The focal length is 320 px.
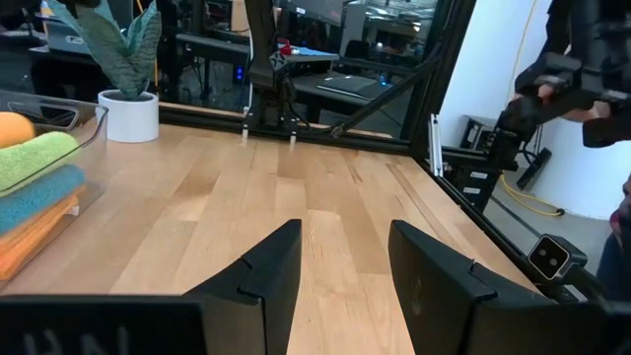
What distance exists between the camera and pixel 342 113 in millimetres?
1041

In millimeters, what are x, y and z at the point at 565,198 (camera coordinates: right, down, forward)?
(2332, 172, 2982)

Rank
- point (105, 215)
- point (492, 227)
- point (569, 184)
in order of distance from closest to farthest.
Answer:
1. point (105, 215)
2. point (492, 227)
3. point (569, 184)

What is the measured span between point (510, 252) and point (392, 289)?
224 mm

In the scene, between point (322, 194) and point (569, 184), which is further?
point (569, 184)

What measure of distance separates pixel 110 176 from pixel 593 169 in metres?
3.599

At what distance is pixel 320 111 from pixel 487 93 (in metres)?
2.957

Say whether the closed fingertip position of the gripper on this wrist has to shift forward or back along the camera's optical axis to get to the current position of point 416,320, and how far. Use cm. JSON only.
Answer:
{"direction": "back", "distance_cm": 2.7}

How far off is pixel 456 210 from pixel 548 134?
334.5 cm

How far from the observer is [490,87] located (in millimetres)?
3291

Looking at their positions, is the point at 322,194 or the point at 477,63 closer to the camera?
the point at 322,194

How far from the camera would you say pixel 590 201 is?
2.883 m

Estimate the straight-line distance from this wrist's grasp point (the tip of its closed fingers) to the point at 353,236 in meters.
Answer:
0.322

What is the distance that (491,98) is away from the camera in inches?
131.20

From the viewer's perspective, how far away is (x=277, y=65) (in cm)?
65.6

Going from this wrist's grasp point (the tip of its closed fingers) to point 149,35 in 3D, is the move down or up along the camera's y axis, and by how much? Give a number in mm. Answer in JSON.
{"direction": "up", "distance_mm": 252}

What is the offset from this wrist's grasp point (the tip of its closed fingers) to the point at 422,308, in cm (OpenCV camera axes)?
(1.6, 1.3, -3.0)

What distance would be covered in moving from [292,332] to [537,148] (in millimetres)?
3908

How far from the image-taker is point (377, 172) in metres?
0.656

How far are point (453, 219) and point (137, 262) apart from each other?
449 mm

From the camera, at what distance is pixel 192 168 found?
1.718ft

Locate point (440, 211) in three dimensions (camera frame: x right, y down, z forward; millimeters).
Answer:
(206, 52, 538)

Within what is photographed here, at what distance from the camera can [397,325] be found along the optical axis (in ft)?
0.981

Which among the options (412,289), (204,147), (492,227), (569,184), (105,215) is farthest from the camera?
(569,184)

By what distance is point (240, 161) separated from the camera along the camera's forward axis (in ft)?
1.908

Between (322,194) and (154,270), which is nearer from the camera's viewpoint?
(154,270)

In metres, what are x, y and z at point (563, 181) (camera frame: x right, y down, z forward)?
(2.302, 0.013, 2.968)
